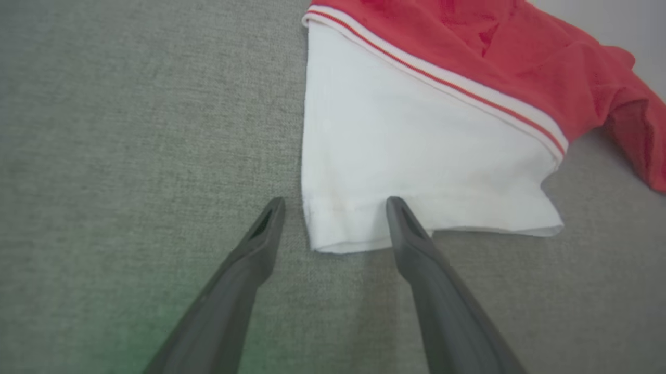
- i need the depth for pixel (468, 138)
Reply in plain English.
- Depth: 5 in.
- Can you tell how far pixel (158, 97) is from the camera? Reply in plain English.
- It's 4 in away.
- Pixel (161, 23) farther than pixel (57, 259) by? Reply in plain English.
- Just about 2 in.
